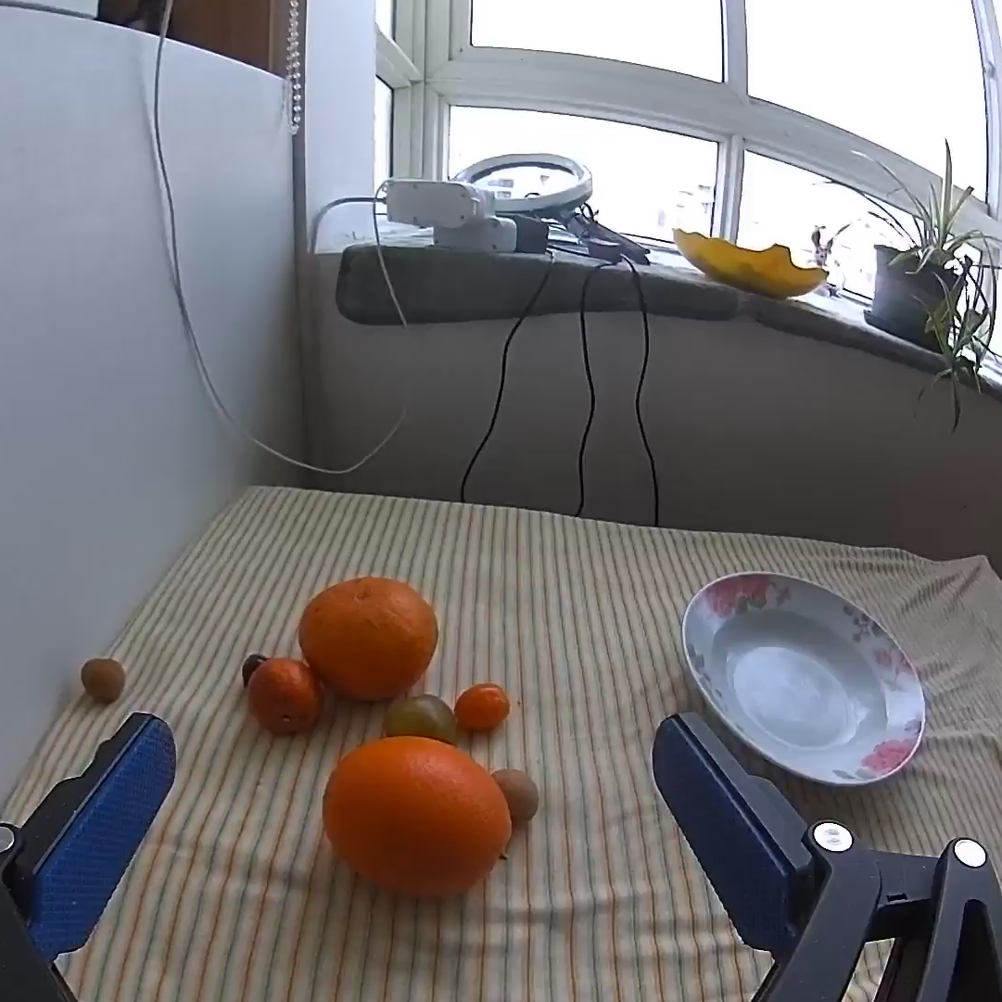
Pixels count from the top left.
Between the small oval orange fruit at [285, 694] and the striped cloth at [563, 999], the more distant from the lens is the small oval orange fruit.
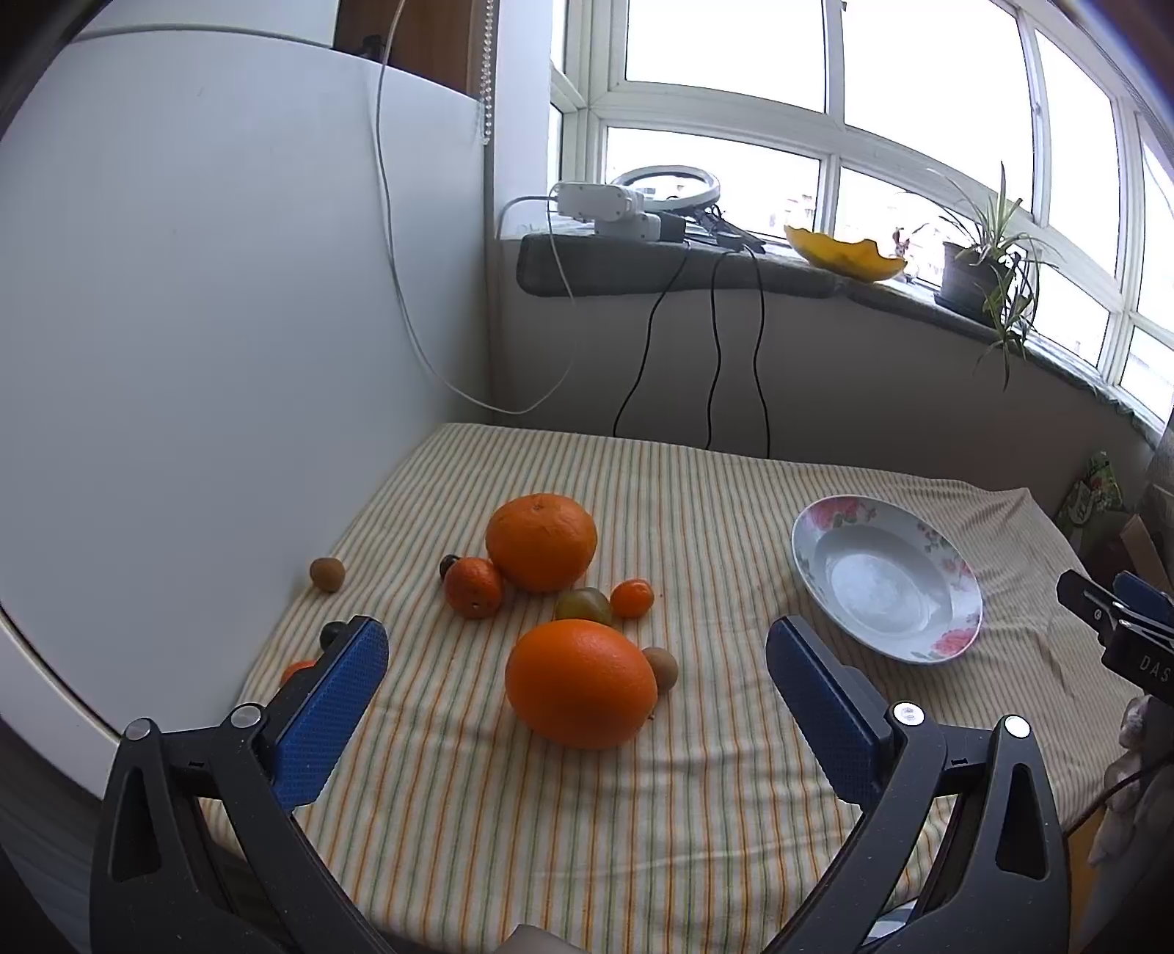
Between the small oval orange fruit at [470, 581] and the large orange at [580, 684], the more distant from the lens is the small oval orange fruit.
